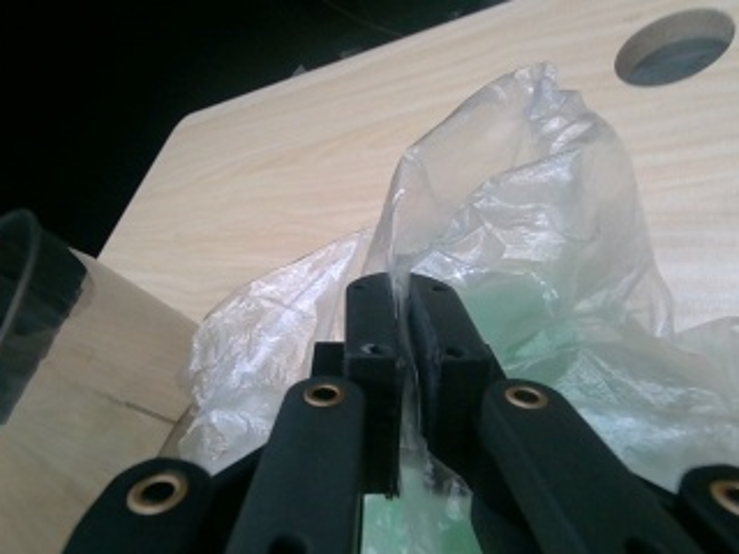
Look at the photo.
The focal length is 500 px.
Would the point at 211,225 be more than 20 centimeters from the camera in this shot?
Yes
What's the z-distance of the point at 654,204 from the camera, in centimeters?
The point at 654,204 sits about 22.0 centimeters away.
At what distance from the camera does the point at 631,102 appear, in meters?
0.252 meters.
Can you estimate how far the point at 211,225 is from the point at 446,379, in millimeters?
roughly 403 millimeters
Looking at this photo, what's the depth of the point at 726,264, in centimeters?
About 19.3 centimeters.
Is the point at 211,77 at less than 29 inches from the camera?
No
